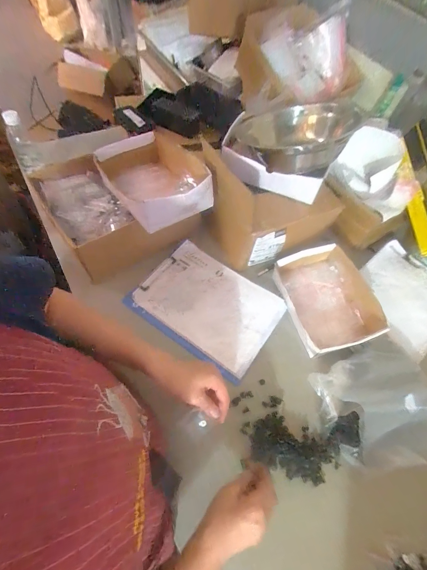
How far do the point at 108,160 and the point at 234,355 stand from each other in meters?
0.551

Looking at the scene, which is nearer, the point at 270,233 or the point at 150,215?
the point at 150,215

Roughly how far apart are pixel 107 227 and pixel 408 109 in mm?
859

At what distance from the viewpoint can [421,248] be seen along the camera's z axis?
2.229 feet

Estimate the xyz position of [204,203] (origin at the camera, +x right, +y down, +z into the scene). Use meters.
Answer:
(-0.020, -0.157, 0.536)

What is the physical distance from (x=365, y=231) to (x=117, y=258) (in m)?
0.625

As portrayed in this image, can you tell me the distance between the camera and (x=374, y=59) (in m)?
0.785

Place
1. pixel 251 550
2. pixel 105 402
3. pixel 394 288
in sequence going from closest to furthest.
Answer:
pixel 105 402
pixel 251 550
pixel 394 288

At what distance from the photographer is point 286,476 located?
0.439 m

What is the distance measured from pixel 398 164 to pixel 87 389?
79.2cm

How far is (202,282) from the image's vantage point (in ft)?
2.052

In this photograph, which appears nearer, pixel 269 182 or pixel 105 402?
pixel 105 402

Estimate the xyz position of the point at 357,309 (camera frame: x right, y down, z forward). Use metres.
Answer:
(0.324, 0.059, 0.606)

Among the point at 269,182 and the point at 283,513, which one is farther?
the point at 269,182

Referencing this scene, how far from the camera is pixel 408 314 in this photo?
635 mm

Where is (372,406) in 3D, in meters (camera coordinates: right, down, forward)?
(0.272, 0.212, 0.446)

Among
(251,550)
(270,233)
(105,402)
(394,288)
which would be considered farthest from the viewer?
(394,288)

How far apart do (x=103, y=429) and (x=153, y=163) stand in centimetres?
60.9

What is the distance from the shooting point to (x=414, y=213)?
0.656 m

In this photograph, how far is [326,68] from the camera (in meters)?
0.838

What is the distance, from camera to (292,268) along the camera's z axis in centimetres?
67.3

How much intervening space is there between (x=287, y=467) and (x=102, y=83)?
92.93 inches

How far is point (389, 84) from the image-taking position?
0.780 m
